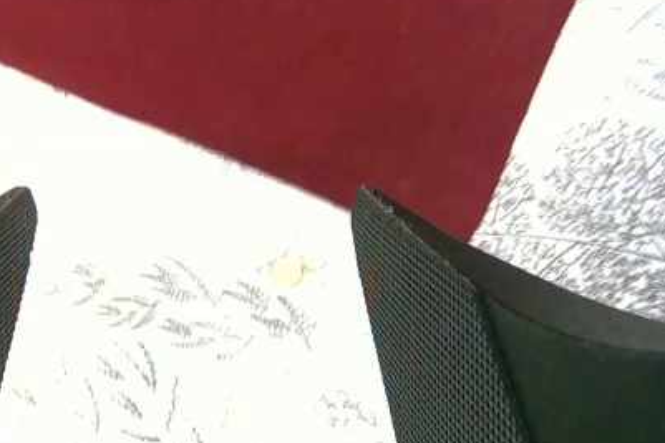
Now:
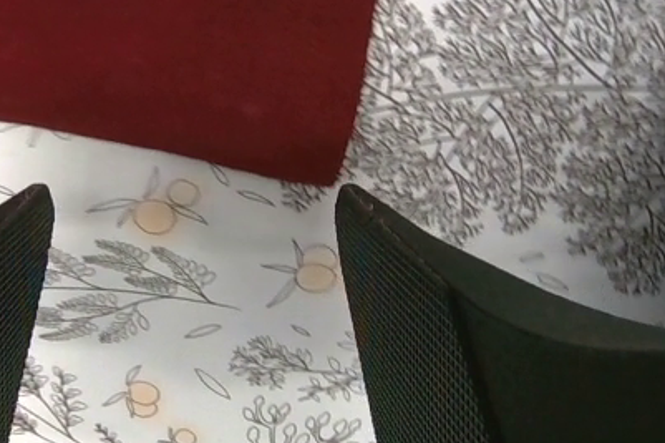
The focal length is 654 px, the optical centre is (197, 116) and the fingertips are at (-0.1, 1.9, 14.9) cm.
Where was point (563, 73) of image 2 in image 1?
[633, 241]
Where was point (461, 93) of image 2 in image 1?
[549, 237]
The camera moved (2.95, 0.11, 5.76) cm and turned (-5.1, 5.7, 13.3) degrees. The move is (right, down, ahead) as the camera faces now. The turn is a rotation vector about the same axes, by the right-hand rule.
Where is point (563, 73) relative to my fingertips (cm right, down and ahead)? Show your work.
Match in image 1: (633, 241)
Lens distortion: small, but there's too little parallax to triangulate reliably
Estimated depth ≈ 15.7 cm
Right of the camera = (x - centre x) · depth / focal length = (563 - 197) · 15.7 / 654 = 8.8 cm
Down from the camera = (y - centre y) · depth / focal length = (73 - 116) · 15.7 / 654 = -1.0 cm
From the fingertips = (right, down, depth) - fingertips = (8.8, -1.0, 15.7) - (-0.1, 1.9, 14.9) = (8.9, -2.9, 0.8) cm
Is that point where the fingertips would close? no
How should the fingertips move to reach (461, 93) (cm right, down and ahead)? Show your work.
Match in image 1: (549, 237)
Lens distortion: small, but there's too little parallax to triangulate reliably
Estimated depth ≈ 16.0 cm
Right of the camera = (x - centre x) · depth / focal length = (461 - 197) · 16.0 / 654 = 6.5 cm
Down from the camera = (y - centre y) · depth / focal length = (93 - 116) · 16.0 / 654 = -0.6 cm
From the fingertips = (right, down, depth) - fingertips = (6.5, -0.6, 16.0) - (-0.1, 1.9, 14.9) = (6.6, -2.5, 1.1) cm
Is that point where the fingertips would close? no
